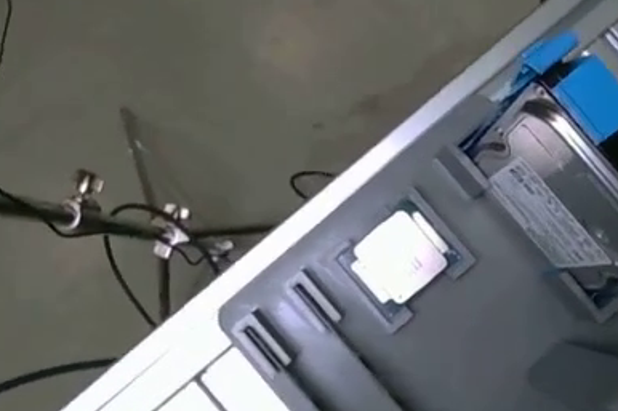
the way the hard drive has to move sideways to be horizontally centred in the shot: left.
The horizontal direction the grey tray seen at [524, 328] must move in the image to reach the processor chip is left.
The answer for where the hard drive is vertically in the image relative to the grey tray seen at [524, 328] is up.
